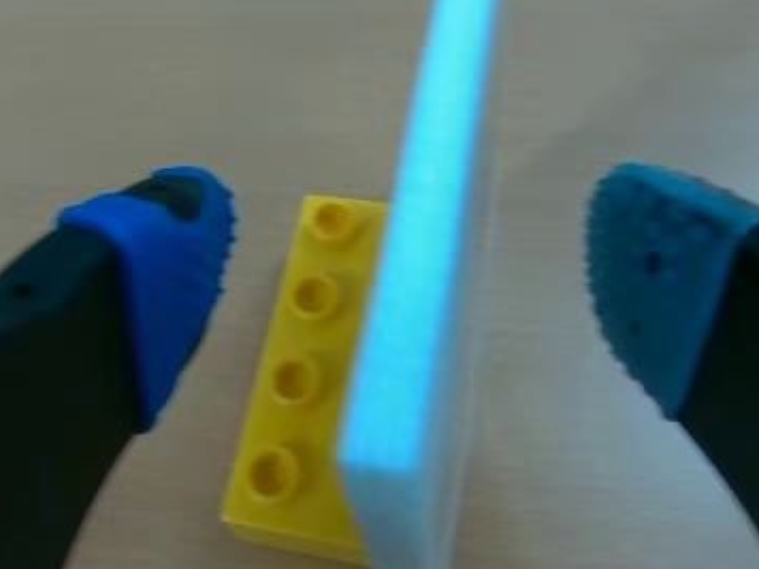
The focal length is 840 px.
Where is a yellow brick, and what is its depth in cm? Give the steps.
Pixel: (286, 501)
Opposite edges: (292, 549), (314, 196)
Size in the image = √((314 - 292)² + (549 - 196)²) = 354 px
Actual size ≈ 6.5 cm
Distance = focal length × actual size / size in the image = 840 × 6.5 / 354 = 15.4 cm
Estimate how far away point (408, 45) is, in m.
0.21
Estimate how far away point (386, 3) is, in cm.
21.9
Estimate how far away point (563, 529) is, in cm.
14.6
